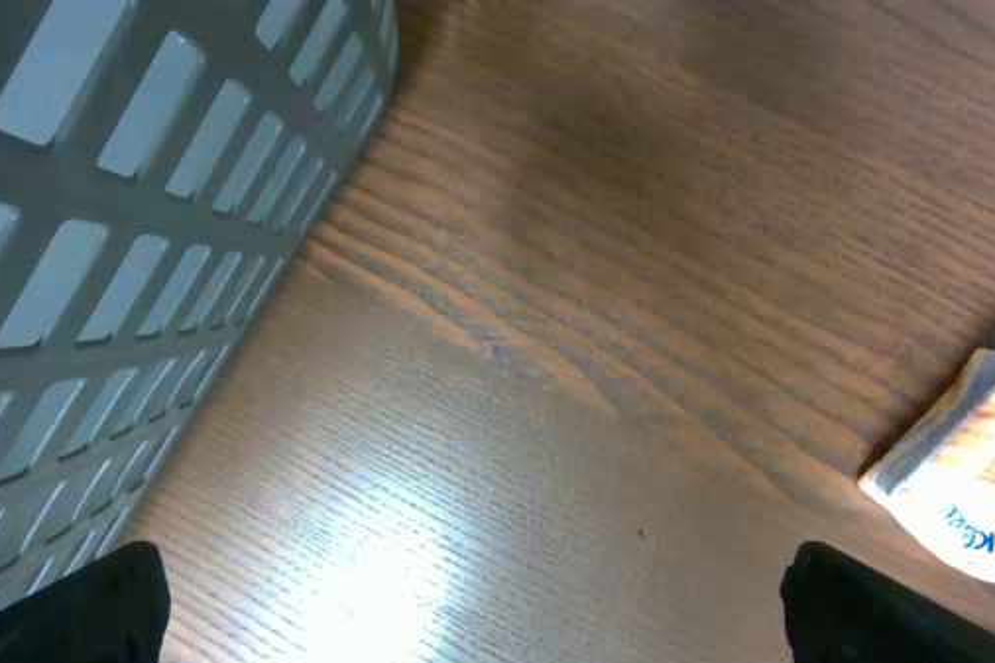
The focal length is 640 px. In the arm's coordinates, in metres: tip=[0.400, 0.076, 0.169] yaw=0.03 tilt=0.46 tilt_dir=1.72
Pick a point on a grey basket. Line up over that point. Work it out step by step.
Grey basket: pixel (99, 146)
Spot straight below the gripper: (491, 434)
Gap right in the image ≈ -0.069 m
Gap up in the image ≈ 0.071 m
Image right, in the arm's axes = (cos(yaw), sin(yaw)) = (cos(0.03), sin(0.03)) = (1.000, 0.030)
Image up, in the arm's axes = (-sin(yaw), cos(yaw)) = (-0.030, 1.000)
Move = gap right × image right + gap up × image up = -0.069 × (1.000, 0.030) + 0.071 × (-0.030, 1.000) = (-0.071, 0.069) m
New position = tip + move = (0.400, 0.076) + (-0.071, 0.069) = (0.329, 0.145) m
Distance to move = √((-0.071)² + 0.069²) = 0.099 m
Already lined up (within 0.02 m)? 0.099 ≥ 0.02, so no
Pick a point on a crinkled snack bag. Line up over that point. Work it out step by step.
Crinkled snack bag: pixel (990, 463)
Spot straight below the gripper: (491, 434)
Gap right in the image ≈ 0.184 m
Gap up in the image ≈ -0.004 m
Image right, in the arm's axes = (cos(yaw), sin(yaw)) = (cos(0.03), sin(0.03)) = (1.000, 0.030)
Image up, in the arm's axes = (-sin(yaw), cos(yaw)) = (-0.030, 1.000)
Move = gap right × image right + gap up × image up = 0.184 × (1.000, 0.030) + (-0.004) × (-0.030, 1.000) = (0.184, 0.002) m
New position = tip + move = (0.400, 0.076) + (0.184, 0.002) = (0.584, 0.078) m
Distance to move = √(0.184² + 0.002²) = 0.184 m
Already lined up (within 0.02 m)? 0.184 ≥ 0.02, so no
